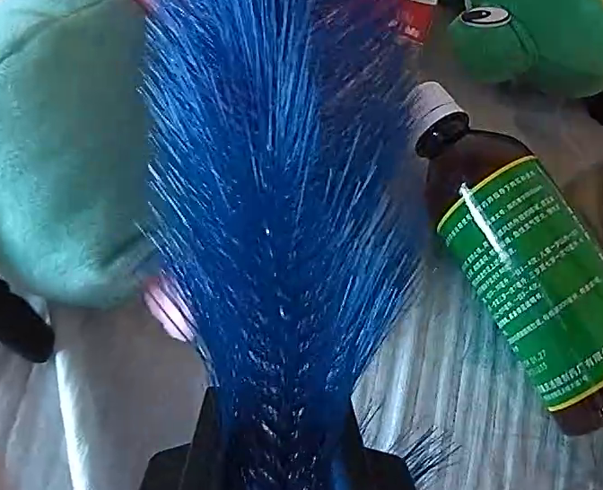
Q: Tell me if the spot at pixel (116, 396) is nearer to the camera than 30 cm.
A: yes
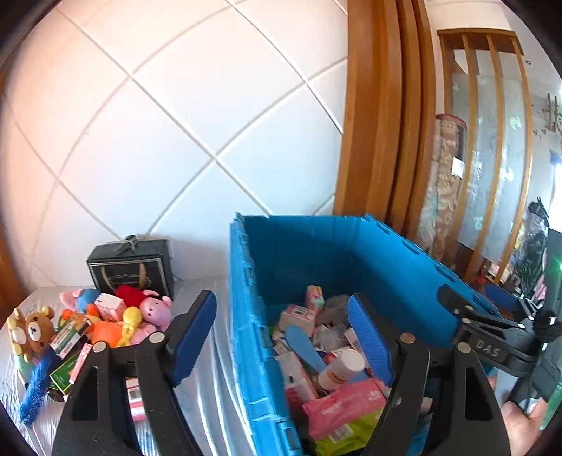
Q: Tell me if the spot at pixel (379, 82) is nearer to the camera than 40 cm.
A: no
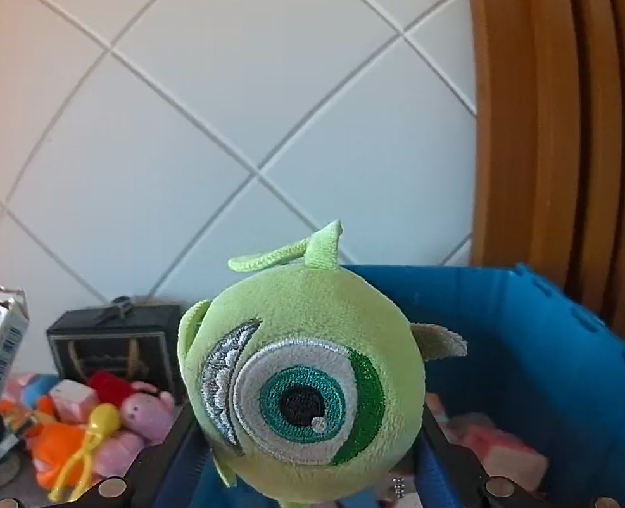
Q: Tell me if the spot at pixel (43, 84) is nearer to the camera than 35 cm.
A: no
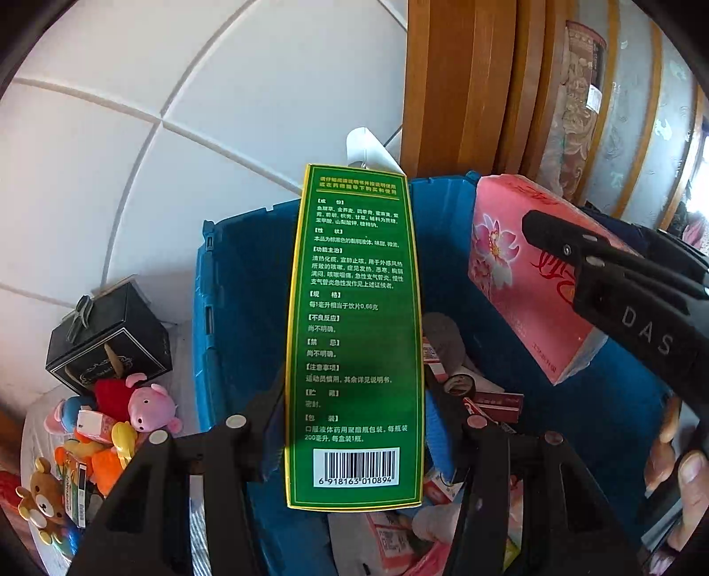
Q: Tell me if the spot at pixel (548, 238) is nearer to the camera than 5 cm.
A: no
